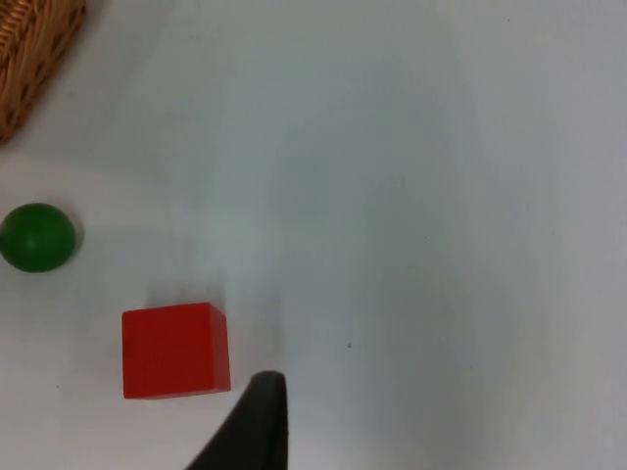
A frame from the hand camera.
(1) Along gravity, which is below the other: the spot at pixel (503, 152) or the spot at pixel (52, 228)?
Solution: spot at pixel (503, 152)
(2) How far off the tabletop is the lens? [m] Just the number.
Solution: 0.38
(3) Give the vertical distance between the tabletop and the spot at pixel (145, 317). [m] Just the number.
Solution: 0.05
